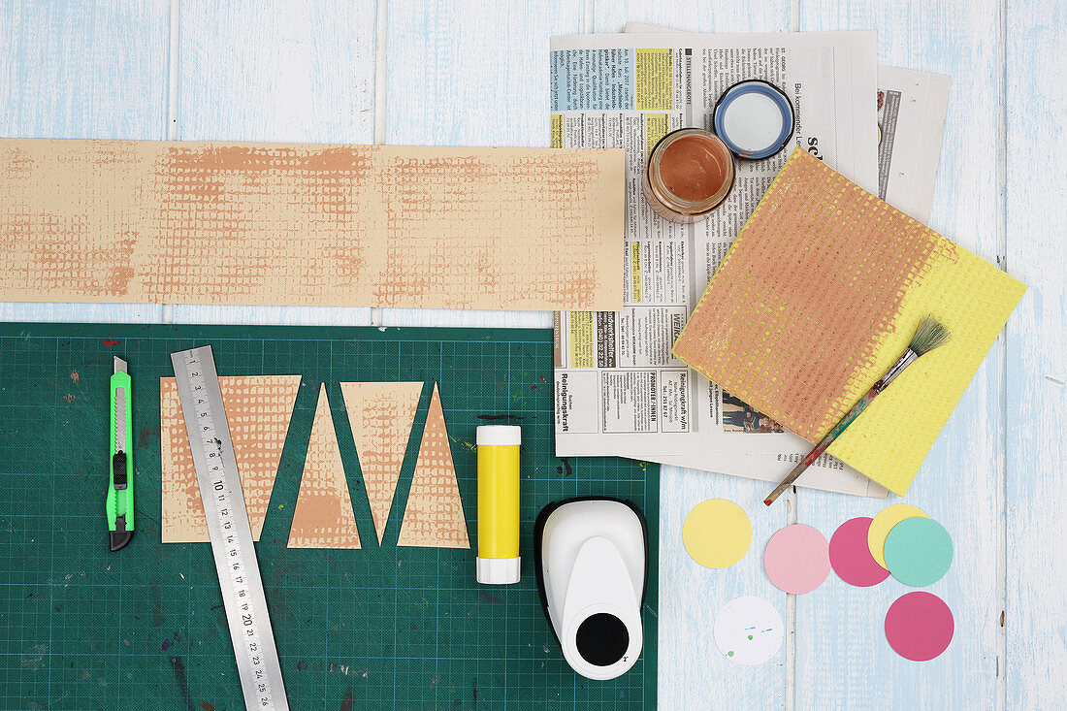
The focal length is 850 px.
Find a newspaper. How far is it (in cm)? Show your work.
Position in the image: (894, 186)
Edges: (776, 480), (923, 74)
Apparent size = √((923 - 776)² + (480 - 74)²) = 432 px
Physical size ≈ 32.5 cm
Distance = focal length × physical size / apparent size = 850 × 32.5 / 432 = 63.9 cm
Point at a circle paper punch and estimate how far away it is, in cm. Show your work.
Position in the image: (594, 581)
Edges: (585, 500), (604, 679)
Apparent size = √((604 - 585)² + (679 - 500)²) = 180 px
Physical size ≈ 11.8 cm
Distance = focal length × physical size / apparent size = 850 × 11.8 / 180 = 55.7 cm
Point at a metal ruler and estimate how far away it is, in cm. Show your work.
Position in the image: (228, 529)
Edges: (190, 352), (267, 708)
Apparent size = √((267 - 190)² + (708 - 352)²) = 364 px
Physical size ≈ 26.6 cm
Distance = focal length × physical size / apparent size = 850 × 26.6 / 364 = 62.1 cm
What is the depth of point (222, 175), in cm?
62.8
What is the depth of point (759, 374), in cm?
61.9
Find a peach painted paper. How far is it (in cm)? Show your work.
Position in the image: (844, 318)
Edges: (728, 254), (966, 385)
Apparent size = √((966 - 728)² + (385 - 254)²) = 272 px
Physical size ≈ 19.9 cm
Distance = focal length × physical size / apparent size = 850 × 19.9 / 272 = 62.2 cm
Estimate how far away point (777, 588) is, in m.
0.63
